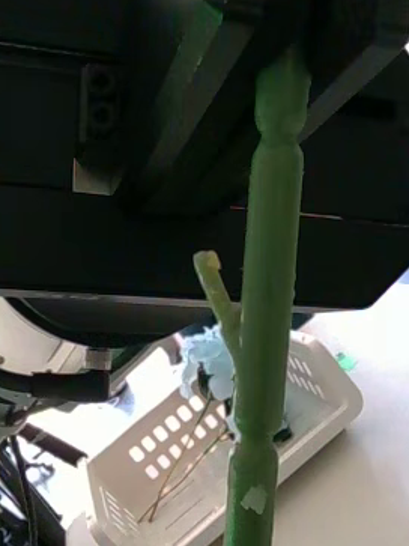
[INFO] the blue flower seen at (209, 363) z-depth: 80 cm
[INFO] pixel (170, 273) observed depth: 12 cm
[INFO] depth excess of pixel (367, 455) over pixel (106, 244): 57 cm
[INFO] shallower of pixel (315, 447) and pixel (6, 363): pixel (6, 363)
